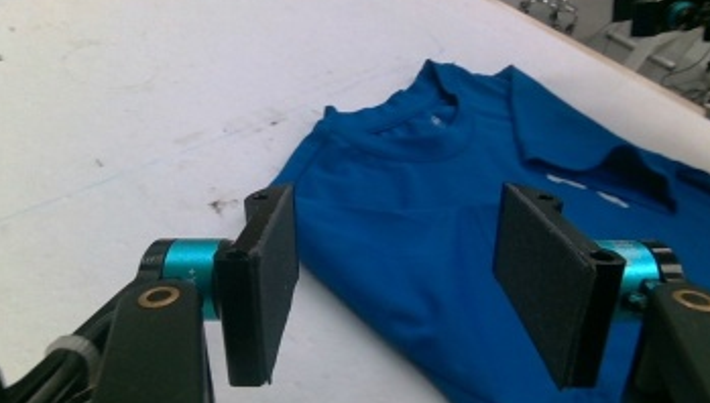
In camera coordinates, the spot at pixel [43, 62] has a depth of 248 mm.
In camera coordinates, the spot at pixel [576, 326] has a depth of 76 mm.
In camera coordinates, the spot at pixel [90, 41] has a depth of 275 mm.
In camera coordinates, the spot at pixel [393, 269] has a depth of 200 mm.
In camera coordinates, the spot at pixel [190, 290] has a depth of 70 mm.
